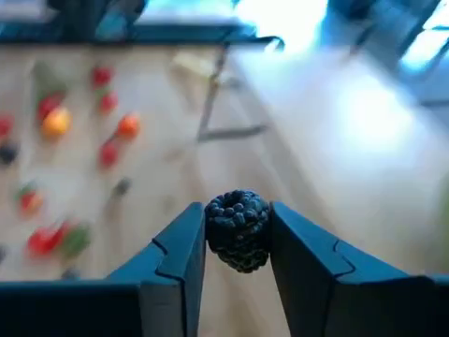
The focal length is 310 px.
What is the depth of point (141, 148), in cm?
43.1
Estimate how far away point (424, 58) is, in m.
2.549
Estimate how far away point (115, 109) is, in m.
0.473
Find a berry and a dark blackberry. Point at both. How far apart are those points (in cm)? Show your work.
Berry: pixel (217, 235), depth ≈ 9.8 cm
Dark blackberry: pixel (238, 229), depth ≈ 9.6 cm
Difference across the image ≈ 0.7 cm
Depth difference = 9.8 - 9.6 = 0.2 cm
Straight-line distance = √(difference across the image² + depth difference²) = √(0.7² + 0.2²) = 0.7 cm
